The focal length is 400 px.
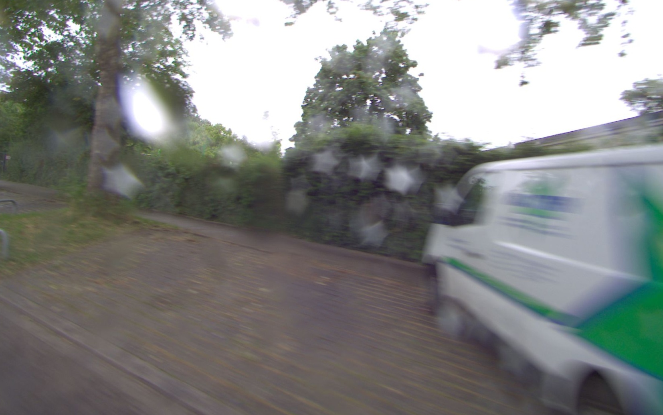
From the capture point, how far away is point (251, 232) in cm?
1104

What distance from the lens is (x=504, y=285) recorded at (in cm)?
332

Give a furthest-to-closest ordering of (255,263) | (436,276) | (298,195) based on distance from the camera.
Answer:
(298,195) → (255,263) → (436,276)

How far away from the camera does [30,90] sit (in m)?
16.9

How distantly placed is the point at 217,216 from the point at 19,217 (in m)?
4.78

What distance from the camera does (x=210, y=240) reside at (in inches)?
351

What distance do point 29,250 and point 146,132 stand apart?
44.7 feet

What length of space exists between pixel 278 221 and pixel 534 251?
29.1ft

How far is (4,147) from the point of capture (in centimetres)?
2494

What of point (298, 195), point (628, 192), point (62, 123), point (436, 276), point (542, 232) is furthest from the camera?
point (62, 123)

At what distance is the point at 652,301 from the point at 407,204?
727cm

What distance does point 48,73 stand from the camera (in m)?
17.3

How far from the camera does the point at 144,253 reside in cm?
718

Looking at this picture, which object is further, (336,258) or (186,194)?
(186,194)

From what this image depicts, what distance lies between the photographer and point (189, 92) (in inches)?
774

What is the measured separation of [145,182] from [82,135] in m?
5.06

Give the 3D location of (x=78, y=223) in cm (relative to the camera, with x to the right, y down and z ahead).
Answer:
(-526, 31, 839)

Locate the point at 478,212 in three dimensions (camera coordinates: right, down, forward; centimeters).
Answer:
(142, 5, 379)

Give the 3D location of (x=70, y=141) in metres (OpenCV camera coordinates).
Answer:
(-11.57, -2.82, 17.90)

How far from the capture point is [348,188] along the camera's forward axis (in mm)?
9606

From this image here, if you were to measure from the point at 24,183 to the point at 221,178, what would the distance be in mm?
14002

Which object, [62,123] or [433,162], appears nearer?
[433,162]

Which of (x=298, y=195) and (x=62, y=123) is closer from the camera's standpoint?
(x=298, y=195)
